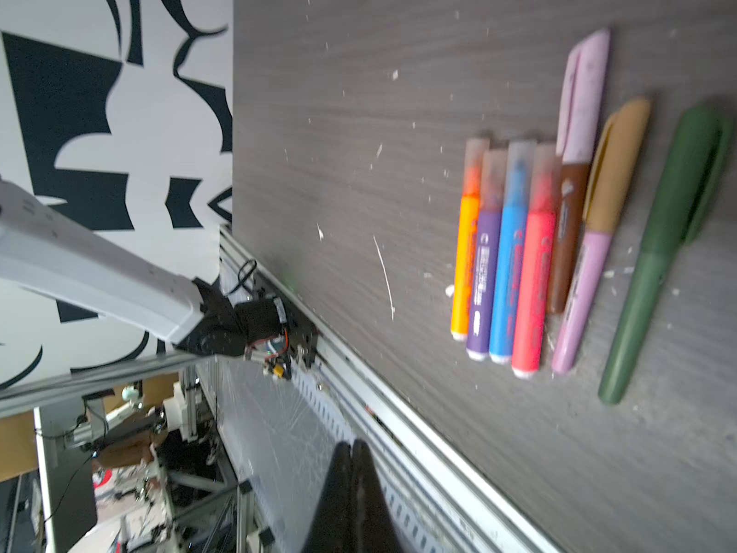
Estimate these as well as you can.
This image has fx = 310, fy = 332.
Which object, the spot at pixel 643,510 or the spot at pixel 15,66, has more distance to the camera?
spot at pixel 15,66
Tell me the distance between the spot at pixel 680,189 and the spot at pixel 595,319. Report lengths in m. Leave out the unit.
0.071
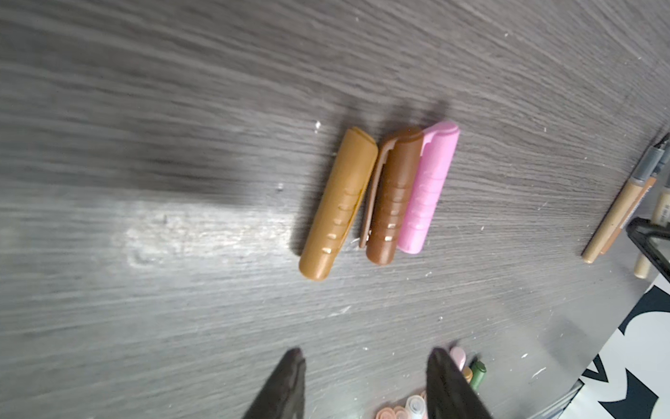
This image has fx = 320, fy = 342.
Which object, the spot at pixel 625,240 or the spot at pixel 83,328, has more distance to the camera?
spot at pixel 625,240
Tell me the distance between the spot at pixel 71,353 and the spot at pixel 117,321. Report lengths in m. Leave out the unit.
0.016
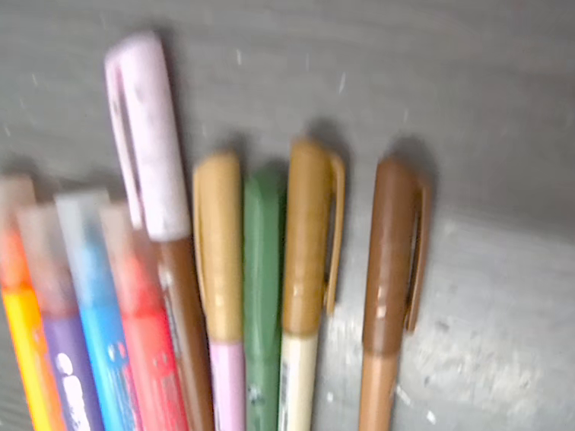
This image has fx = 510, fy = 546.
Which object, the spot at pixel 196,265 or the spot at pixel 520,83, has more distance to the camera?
spot at pixel 196,265
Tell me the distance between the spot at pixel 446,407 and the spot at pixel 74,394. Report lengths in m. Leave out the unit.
0.133
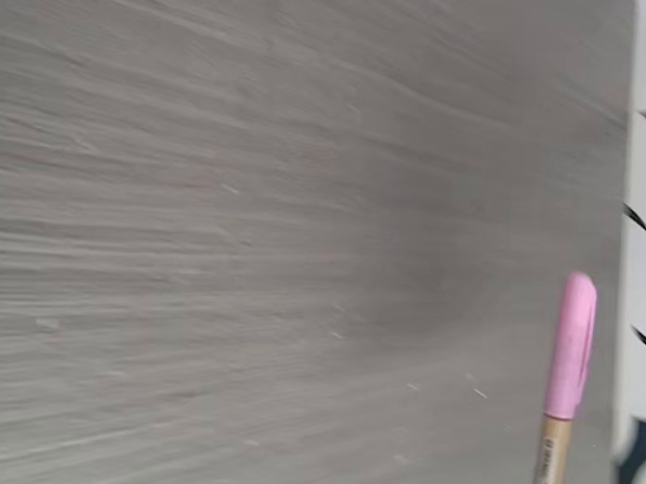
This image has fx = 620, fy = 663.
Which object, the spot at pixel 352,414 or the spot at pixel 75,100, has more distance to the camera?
spot at pixel 352,414
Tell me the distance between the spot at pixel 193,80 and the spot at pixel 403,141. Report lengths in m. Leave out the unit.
0.149
